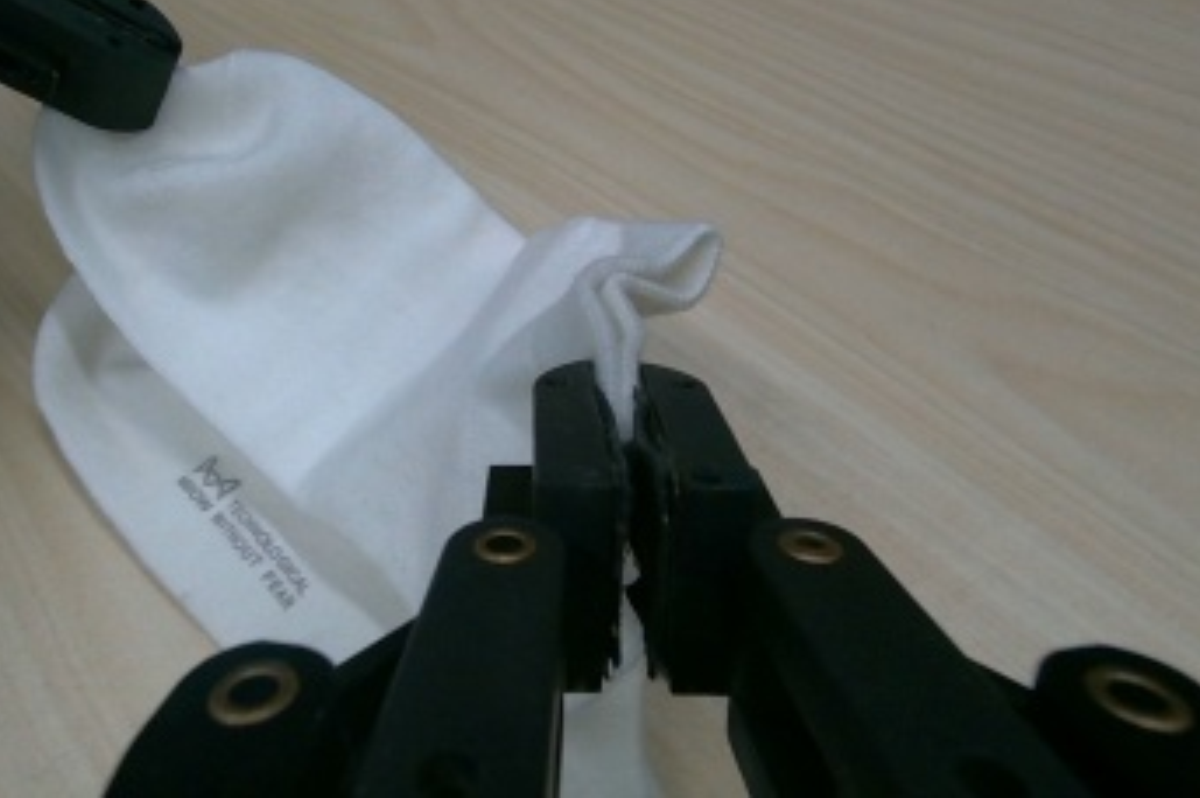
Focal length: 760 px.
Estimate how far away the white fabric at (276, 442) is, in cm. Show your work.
True size ~ 12.1 cm
Edges: (203, 623), (405, 127)
Size in the image = sqrt((405 - 203)**2 + (623 - 127)**2) = 536 px
Distance from the camera = focal length * true size / size in the image = 760 * 12.1 / 536 = 17.2 cm
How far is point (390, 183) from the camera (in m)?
0.18
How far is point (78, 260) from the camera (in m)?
0.17
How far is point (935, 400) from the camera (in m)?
0.18
